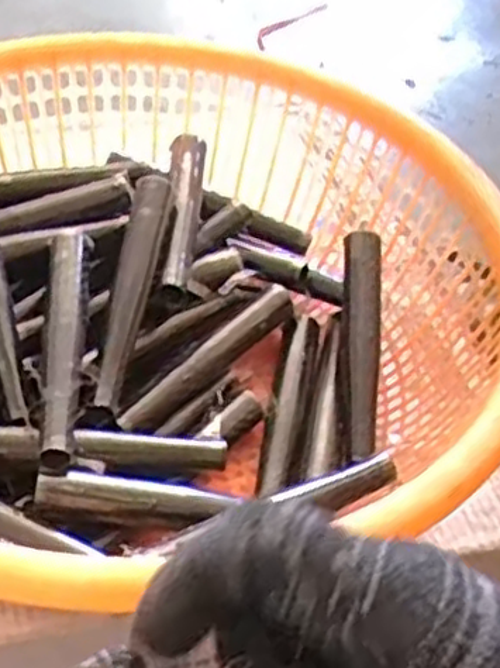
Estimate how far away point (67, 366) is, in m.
0.478
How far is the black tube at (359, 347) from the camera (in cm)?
53.7
